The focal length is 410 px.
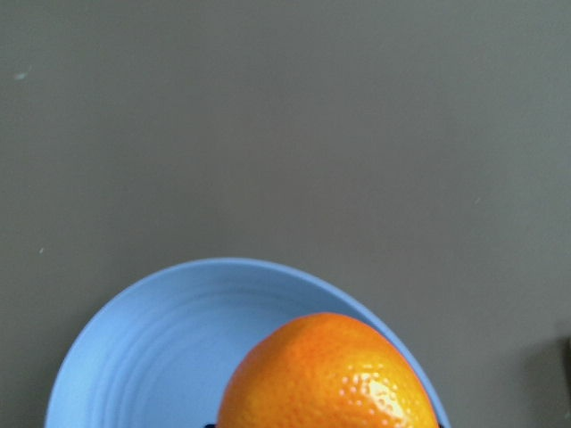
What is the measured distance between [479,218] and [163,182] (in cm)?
19.2

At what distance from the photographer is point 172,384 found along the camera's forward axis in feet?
0.830

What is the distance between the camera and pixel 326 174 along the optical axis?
24.7 cm

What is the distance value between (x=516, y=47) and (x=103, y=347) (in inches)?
11.62

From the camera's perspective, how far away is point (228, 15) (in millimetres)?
263

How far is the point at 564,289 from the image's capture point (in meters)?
0.219

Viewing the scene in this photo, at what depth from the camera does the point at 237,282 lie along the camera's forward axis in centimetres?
23.5

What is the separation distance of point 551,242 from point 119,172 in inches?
10.33

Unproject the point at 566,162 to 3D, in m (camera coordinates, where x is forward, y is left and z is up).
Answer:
(0.221, -0.151, 0.027)

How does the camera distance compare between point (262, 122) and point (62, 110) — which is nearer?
point (262, 122)

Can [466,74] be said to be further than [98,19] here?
No

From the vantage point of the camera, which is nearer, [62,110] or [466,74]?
[466,74]

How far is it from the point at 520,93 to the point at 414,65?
60mm

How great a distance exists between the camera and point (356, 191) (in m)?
0.243

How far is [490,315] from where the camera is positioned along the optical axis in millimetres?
226

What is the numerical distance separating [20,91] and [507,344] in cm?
35.3

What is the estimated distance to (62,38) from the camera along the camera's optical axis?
0.287 metres

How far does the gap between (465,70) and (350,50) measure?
2.64 inches

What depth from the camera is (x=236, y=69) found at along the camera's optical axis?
26.0cm

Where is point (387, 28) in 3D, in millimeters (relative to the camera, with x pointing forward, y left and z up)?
(244, -60, 109)

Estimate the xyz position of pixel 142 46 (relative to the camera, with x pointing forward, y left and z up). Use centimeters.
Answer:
(27.5, 9.6, 11.1)
